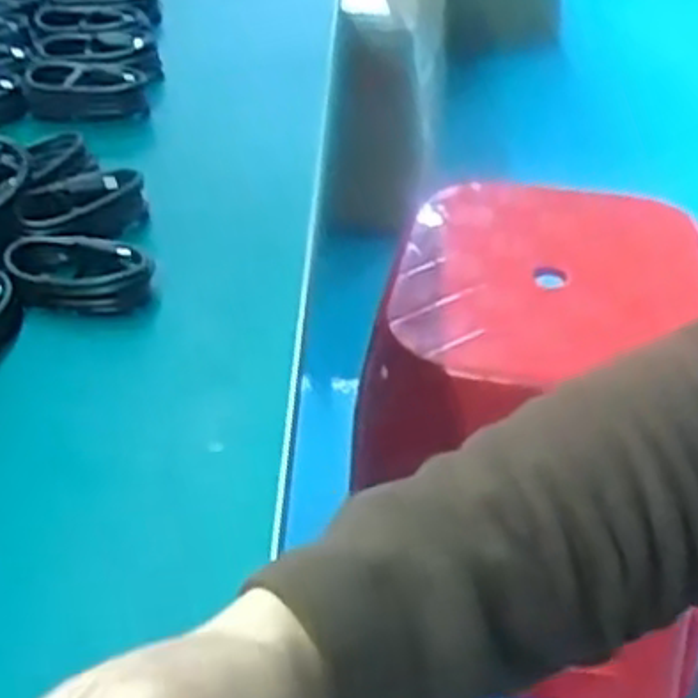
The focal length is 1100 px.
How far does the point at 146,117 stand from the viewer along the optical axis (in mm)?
681

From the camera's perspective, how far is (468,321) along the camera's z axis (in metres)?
0.934

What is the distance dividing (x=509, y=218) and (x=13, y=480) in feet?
2.191

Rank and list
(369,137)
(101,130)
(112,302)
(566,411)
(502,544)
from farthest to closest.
(369,137) > (101,130) > (112,302) > (566,411) > (502,544)

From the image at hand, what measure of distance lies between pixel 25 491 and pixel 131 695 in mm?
254

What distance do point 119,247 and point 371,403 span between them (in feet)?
1.412

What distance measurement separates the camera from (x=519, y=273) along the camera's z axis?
99.0 centimetres

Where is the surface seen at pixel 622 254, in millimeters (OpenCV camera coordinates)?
(249, -86, 1000)

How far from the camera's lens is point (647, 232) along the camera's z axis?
1019 mm

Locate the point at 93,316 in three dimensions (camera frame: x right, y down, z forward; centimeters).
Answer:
(-12.4, -1.6, 54.4)

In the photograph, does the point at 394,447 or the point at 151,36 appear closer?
the point at 151,36

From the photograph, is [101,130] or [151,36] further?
[151,36]

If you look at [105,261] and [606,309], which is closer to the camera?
[105,261]

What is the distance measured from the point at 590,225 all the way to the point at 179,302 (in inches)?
21.86

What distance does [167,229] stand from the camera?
60.4cm

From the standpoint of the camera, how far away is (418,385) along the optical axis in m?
0.955

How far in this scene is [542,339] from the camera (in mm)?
933

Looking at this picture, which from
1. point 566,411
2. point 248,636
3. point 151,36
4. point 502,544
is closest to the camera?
point 248,636

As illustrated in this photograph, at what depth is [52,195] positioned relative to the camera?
584 millimetres

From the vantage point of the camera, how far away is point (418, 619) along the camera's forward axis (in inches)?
11.00

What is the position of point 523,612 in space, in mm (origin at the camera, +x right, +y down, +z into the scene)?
(47, 71, 293)
